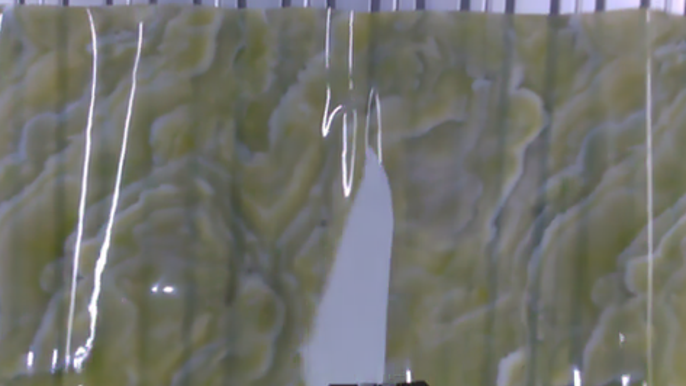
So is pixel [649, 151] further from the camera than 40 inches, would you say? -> No
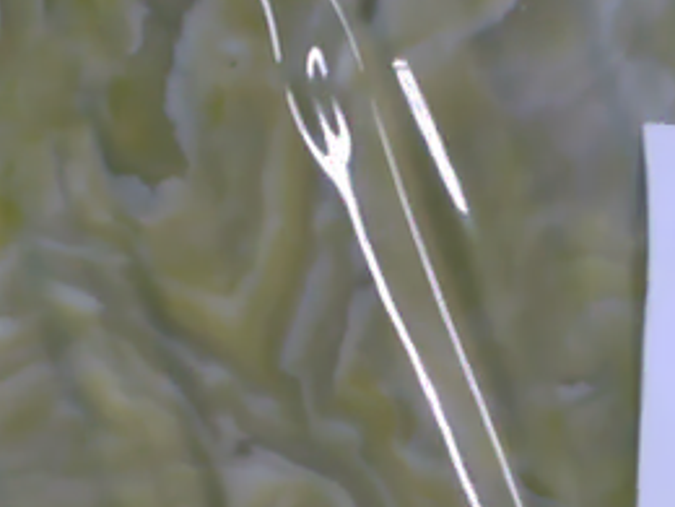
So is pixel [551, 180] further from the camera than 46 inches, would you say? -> No
